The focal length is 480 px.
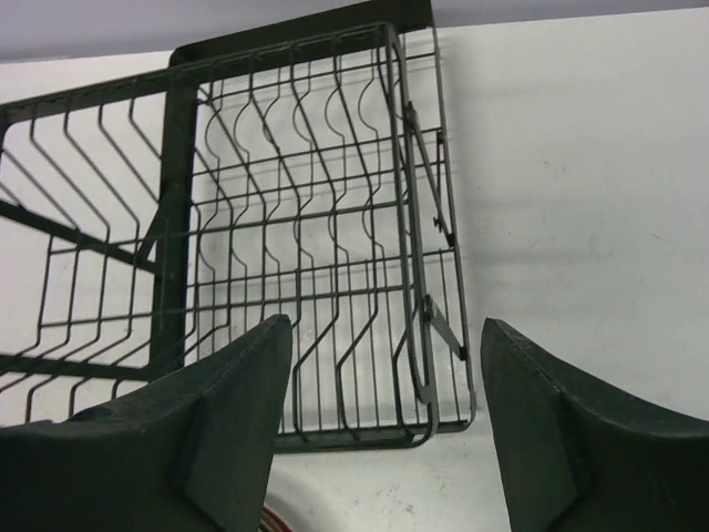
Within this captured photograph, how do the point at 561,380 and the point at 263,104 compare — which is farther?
the point at 263,104

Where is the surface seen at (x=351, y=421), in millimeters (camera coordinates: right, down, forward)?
(-2, 143, 444)

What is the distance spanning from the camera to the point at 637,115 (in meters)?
0.44

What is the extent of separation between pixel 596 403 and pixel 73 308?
1.980 feet

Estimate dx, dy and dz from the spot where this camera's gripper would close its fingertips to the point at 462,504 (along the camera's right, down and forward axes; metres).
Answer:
(0.082, 0.185, 0.251)

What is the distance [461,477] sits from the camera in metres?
0.41

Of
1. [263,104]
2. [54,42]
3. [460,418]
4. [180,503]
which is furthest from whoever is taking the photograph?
[54,42]

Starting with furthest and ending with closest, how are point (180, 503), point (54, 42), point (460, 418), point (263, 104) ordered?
point (54, 42)
point (263, 104)
point (460, 418)
point (180, 503)

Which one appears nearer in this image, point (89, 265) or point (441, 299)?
point (441, 299)

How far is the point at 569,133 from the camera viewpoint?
456 millimetres

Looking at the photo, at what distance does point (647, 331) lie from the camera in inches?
15.43

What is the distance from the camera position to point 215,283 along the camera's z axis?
51.4 cm

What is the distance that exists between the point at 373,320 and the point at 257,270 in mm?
136

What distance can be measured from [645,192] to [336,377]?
0.34 metres

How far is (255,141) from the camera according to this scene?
1.782 ft

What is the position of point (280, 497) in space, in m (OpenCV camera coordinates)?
(-0.067, 0.211, 0.445)

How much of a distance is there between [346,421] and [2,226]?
0.51 m

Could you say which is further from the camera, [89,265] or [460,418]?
[89,265]

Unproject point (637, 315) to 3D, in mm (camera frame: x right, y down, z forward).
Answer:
(246, 43, 398)

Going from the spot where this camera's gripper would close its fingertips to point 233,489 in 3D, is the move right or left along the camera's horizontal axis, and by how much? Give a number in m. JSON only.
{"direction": "left", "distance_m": 0.033}

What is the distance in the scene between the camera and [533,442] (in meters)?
0.09

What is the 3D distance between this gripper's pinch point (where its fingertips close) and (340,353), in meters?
0.32

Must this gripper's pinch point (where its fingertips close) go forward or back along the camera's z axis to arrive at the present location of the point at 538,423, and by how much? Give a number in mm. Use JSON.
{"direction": "back", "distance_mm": 62}

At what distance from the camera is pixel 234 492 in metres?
0.10

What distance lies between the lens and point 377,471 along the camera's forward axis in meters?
0.43

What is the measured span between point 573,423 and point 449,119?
0.46 meters

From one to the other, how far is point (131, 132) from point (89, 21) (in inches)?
5.57
